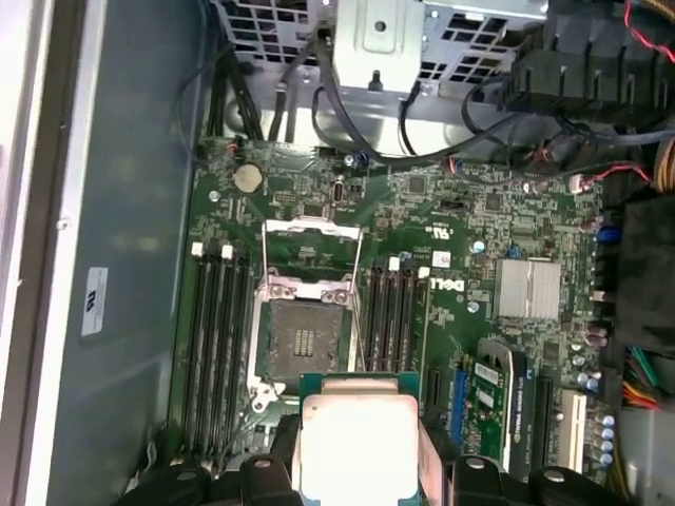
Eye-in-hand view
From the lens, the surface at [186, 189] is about 29.6 cm away.
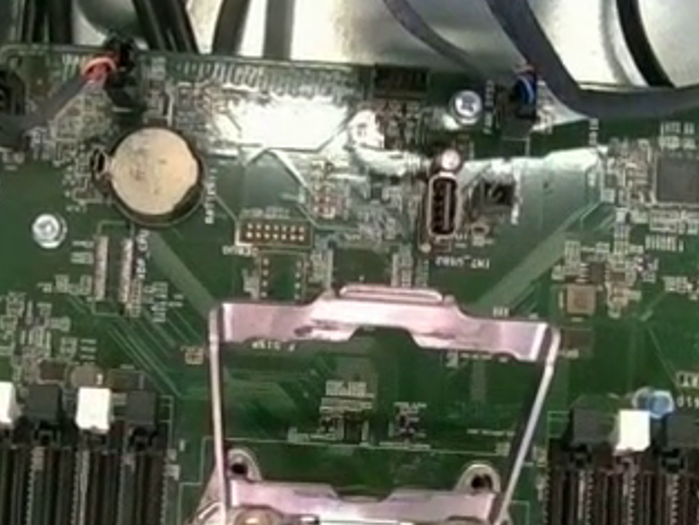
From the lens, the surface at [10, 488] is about 19.3 cm away.
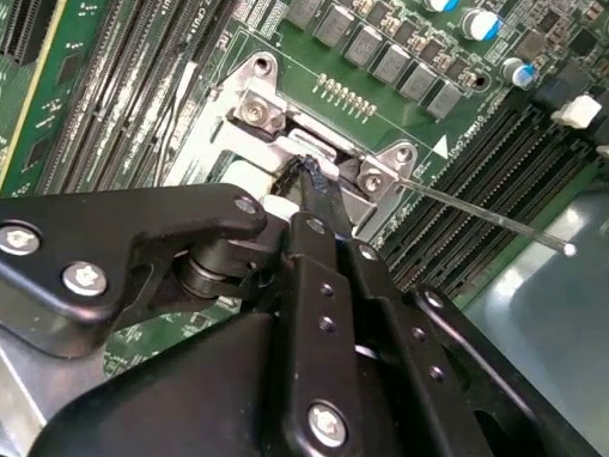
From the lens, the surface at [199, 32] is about 14.3 cm away.
